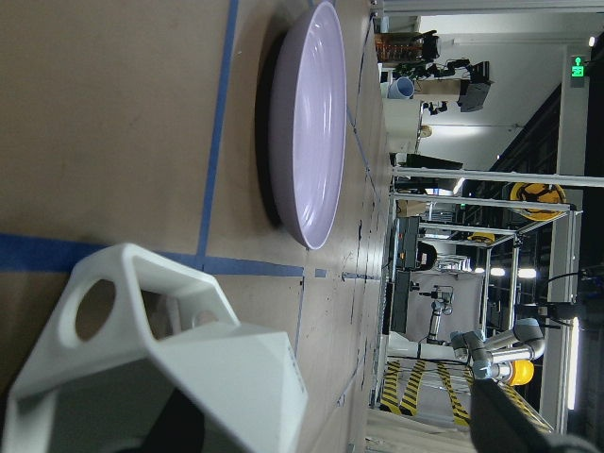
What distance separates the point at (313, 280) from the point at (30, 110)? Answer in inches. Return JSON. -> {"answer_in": 16.0}
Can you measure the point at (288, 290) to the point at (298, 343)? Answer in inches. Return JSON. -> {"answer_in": 3.6}
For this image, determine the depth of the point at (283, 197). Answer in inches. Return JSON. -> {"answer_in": 11.6}
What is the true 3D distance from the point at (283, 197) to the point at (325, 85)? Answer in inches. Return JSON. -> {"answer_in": 6.8}
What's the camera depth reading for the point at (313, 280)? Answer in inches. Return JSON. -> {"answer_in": 19.9}
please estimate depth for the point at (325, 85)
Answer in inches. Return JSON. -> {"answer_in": 16.5}
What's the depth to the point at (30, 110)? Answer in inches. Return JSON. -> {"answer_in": 4.7}
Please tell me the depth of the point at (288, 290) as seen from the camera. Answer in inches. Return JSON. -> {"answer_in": 15.7}
